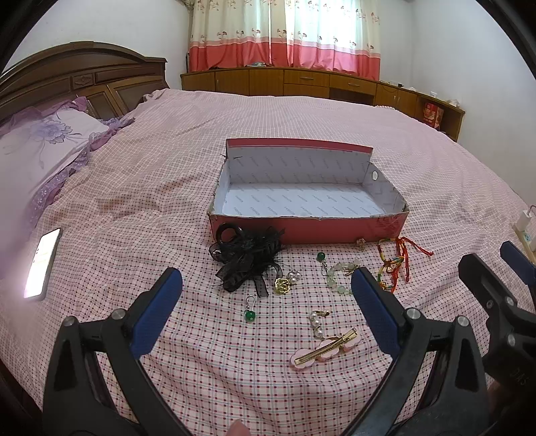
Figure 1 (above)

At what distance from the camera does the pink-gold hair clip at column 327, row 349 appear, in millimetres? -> approximately 141 millimetres
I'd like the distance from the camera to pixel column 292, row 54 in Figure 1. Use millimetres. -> approximately 1916 millimetres
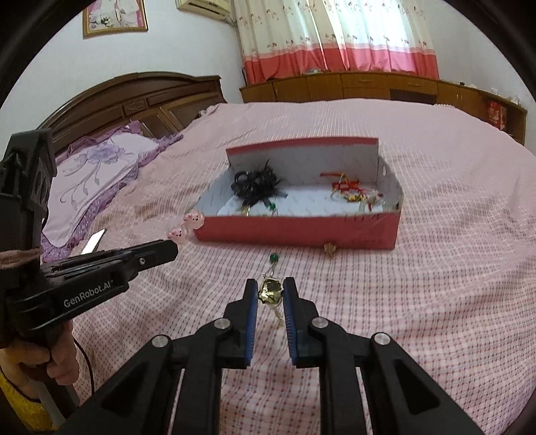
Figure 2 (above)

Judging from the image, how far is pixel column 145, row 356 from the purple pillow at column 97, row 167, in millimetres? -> approximately 848 millimetres
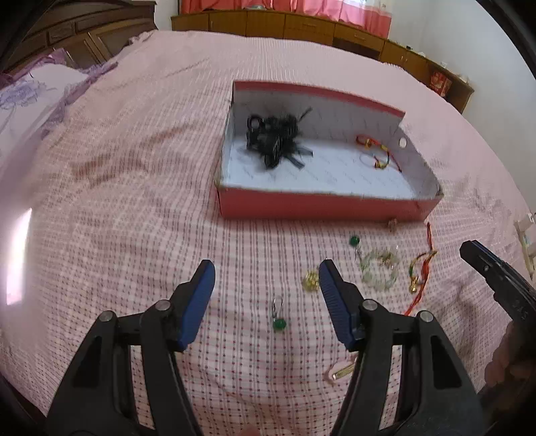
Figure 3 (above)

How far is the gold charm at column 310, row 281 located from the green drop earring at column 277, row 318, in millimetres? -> approximately 43 millimetres
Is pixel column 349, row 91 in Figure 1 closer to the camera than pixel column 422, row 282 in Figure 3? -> no
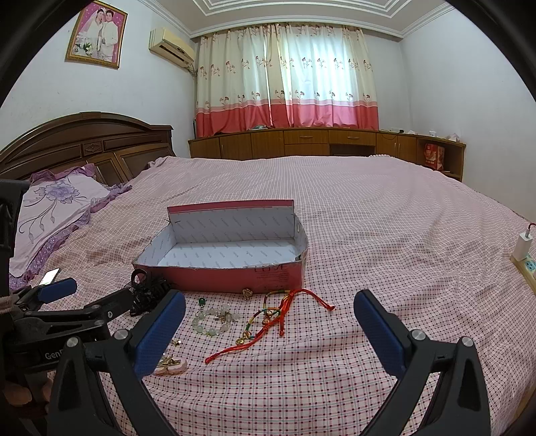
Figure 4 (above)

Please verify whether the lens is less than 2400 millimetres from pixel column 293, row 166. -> yes
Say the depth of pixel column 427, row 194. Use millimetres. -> approximately 560 millimetres
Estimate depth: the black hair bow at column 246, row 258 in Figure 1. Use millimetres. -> approximately 203 millimetres
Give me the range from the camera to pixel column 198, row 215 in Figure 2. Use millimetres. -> approximately 179 millimetres
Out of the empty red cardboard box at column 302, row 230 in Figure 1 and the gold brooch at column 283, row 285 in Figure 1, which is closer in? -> the gold brooch
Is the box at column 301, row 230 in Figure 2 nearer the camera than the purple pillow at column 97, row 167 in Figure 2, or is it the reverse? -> the box
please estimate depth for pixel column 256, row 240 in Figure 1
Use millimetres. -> approximately 219 millimetres
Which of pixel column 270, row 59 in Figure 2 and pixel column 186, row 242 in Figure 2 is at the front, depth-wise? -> pixel column 186, row 242 in Figure 2
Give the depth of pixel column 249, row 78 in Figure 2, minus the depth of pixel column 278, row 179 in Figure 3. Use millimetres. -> 1726 millimetres
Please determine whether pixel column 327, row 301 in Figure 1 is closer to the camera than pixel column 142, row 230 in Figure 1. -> yes
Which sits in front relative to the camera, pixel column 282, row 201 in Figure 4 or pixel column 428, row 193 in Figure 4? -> pixel column 282, row 201 in Figure 4
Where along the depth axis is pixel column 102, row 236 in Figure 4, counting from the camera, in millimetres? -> approximately 460 millimetres
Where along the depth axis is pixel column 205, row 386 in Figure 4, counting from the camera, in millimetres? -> approximately 147 millimetres
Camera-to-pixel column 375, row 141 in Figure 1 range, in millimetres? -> approximately 576 millimetres
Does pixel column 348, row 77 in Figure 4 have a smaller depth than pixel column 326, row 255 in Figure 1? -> no
